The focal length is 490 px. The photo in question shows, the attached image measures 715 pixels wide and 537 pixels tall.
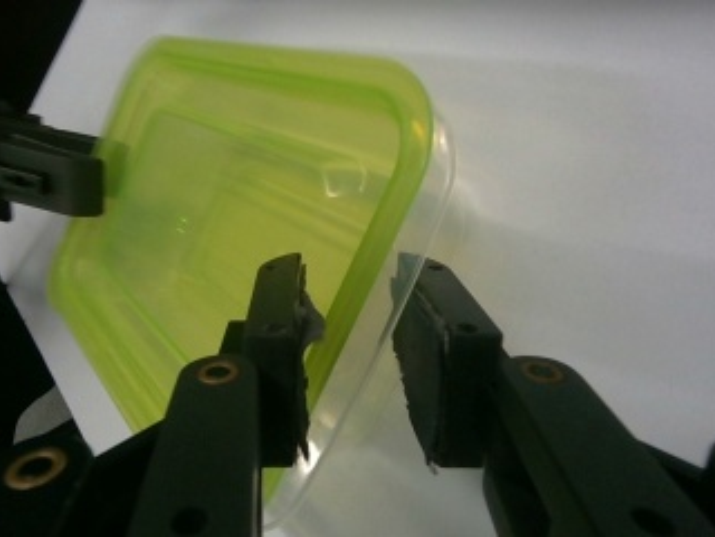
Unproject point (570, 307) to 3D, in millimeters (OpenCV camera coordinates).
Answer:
(53, 10, 126)

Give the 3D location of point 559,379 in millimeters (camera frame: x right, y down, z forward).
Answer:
(28, 15, 70)

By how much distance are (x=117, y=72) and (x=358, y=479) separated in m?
0.318

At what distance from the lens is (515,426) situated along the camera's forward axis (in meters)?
0.066

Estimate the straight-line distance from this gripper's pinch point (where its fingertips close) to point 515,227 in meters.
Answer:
0.056

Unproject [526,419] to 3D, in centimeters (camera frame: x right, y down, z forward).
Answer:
(2.1, 1.9, 6.3)

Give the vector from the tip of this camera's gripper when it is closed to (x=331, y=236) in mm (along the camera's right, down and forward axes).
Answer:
(-7, -18, 57)

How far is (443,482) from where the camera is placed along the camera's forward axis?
0.131 metres

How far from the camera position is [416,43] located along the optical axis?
0.178m

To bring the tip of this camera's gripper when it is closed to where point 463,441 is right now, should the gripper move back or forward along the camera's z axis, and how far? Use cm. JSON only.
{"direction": "back", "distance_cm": 3.5}

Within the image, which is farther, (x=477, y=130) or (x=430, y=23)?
(x=430, y=23)

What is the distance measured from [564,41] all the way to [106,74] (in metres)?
0.317

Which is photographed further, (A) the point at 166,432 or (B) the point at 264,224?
(B) the point at 264,224

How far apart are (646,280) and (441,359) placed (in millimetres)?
71

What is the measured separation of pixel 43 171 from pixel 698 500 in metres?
0.205

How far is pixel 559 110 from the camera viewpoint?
142 mm

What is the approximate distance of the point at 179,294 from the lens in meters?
0.211

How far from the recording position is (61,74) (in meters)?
0.387

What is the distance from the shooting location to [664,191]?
122mm

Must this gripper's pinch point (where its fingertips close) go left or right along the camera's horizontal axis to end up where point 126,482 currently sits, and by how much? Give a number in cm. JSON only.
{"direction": "left", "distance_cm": 2.6}

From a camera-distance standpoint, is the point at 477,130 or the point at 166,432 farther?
the point at 477,130

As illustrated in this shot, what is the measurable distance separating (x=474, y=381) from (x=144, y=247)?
209 millimetres

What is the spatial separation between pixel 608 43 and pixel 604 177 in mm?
39

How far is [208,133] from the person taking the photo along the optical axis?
0.233m

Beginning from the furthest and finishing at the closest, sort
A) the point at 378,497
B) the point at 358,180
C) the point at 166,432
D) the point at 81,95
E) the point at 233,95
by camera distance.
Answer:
1. the point at 81,95
2. the point at 233,95
3. the point at 358,180
4. the point at 378,497
5. the point at 166,432

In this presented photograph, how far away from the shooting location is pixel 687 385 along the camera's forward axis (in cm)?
11.0

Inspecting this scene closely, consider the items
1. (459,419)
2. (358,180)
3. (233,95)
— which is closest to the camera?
(459,419)
